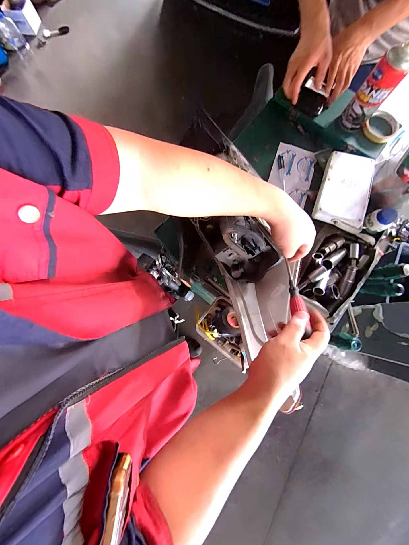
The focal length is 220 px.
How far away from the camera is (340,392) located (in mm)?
1326

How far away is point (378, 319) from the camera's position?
86.3cm

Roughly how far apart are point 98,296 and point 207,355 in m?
1.17

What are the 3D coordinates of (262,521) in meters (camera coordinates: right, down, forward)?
(0.339, 1.461, 1.299)

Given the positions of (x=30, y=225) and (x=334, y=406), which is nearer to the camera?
(x=30, y=225)

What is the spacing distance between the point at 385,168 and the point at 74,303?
0.80m

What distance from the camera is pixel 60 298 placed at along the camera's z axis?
0.689ft

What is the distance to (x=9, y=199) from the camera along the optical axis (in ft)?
0.57

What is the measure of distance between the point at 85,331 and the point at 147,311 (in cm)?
12.5

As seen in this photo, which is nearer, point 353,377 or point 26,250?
point 26,250

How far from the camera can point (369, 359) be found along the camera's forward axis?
4.318 feet

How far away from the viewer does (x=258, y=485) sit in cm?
136.8

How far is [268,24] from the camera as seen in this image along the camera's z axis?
106.3 centimetres

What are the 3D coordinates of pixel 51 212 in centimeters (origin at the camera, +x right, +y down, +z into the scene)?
(-13.9, -5.4, 20.1)

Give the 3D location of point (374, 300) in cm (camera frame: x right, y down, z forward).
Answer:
(76.4, 12.6, 99.6)

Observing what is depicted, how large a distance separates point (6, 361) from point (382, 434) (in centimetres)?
197.8

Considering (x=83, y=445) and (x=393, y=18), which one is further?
(x=393, y=18)

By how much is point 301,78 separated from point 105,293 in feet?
2.15

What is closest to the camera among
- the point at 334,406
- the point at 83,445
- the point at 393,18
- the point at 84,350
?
the point at 83,445

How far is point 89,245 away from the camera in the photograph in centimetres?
25.1

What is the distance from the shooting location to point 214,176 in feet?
0.96

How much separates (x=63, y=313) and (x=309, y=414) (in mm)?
1558

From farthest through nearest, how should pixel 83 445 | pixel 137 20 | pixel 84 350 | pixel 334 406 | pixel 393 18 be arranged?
pixel 137 20 > pixel 334 406 > pixel 393 18 > pixel 84 350 > pixel 83 445
